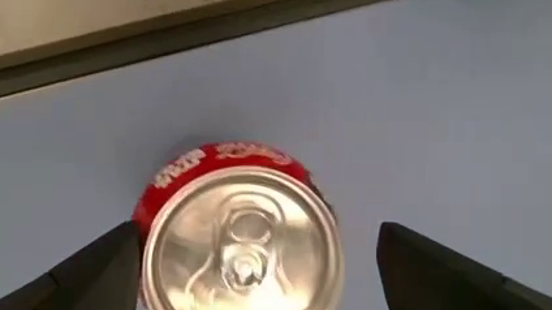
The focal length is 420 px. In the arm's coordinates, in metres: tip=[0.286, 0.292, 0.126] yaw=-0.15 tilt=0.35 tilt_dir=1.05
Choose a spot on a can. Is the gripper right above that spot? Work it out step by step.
Can: at (236, 219)
Where the gripper would land: (266, 241)
Gap right in the picture ≈ -0.009 m
Gap up in the picture ≈ 0.007 m
Picture right, in the arm's axes = (cos(yaw), sin(yaw)) = (cos(-0.15), sin(-0.15)) = (0.989, -0.149)
Picture up, in the arm's axes = (-sin(yaw), cos(yaw)) = (0.149, 0.989)
Move = gap right × picture right + gap up × picture up = -0.009 × (0.989, -0.149) + 0.007 × (0.149, 0.989) = (-0.008, 0.008) m
Target = tip + move = (0.286, 0.292) + (-0.008, 0.008) = (0.278, 0.300) m
Distance to move = √((-0.008)² + 0.008²) = 0.011 m
Lined up (within 0.02 m)? 0.011 < 0.02, so yes
